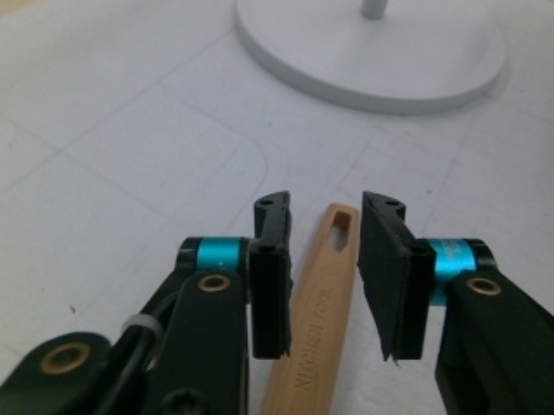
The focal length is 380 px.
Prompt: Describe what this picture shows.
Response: An open black gripper with teal accents is positioned over a tan handle marked "KITCHEN TOOL" on a scuffed white surface, with a round white base behind it.

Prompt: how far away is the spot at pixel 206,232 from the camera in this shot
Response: 18 cm.

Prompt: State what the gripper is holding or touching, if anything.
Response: The gripper doesn't appear to be holding anything; its jaws are open with a tan handle between or just beneath them.

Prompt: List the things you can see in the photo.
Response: A black gripper with teal parts, a tan handle, and a round white base with a post are on or above a white surface.

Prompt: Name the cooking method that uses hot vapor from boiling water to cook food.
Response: Steaming

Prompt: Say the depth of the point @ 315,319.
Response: 14 cm.

